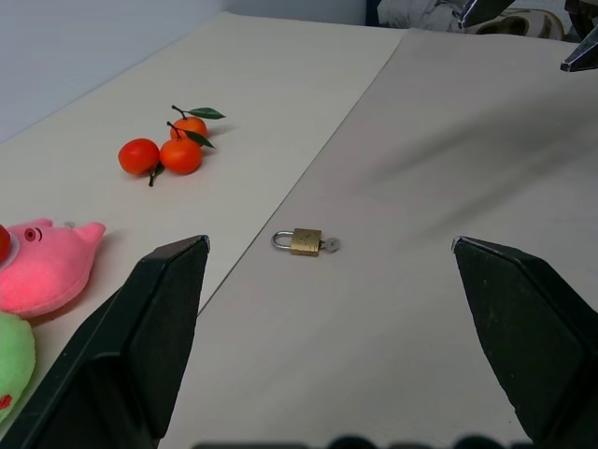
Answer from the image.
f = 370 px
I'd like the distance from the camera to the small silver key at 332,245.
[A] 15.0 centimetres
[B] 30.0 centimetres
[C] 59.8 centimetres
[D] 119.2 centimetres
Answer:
B
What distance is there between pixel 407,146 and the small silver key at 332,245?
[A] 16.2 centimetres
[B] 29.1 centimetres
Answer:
A
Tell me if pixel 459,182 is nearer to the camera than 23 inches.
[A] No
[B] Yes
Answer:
B
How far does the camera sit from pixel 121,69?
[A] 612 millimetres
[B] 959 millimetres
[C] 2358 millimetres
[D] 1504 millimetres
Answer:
A
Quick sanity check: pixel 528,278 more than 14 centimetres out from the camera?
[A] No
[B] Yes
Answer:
A
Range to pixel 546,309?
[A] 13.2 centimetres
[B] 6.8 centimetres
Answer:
B
